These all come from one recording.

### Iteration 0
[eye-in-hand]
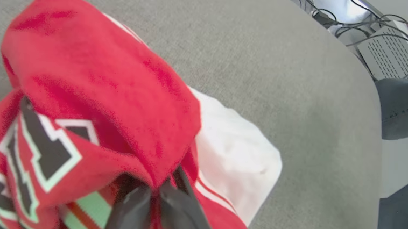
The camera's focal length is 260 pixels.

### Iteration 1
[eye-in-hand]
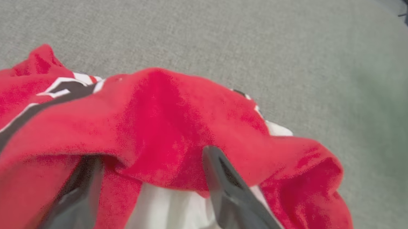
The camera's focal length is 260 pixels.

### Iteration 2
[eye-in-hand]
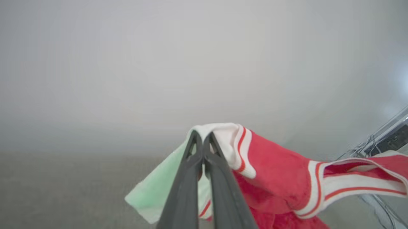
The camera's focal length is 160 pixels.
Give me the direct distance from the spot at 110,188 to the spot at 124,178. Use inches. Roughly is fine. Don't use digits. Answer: One inch
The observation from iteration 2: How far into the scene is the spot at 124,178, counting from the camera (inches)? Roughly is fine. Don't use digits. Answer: Ten inches
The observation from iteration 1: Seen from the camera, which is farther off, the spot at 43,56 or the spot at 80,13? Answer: The spot at 80,13
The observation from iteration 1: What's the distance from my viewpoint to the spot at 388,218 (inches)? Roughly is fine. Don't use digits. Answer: Ten inches
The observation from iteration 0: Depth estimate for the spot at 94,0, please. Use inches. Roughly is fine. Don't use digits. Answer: Nine inches
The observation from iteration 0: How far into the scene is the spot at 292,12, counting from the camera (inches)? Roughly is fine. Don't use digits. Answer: Sixteen inches
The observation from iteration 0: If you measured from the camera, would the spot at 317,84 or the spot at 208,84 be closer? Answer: The spot at 208,84
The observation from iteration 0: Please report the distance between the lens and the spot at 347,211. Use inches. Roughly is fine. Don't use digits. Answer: Eleven inches
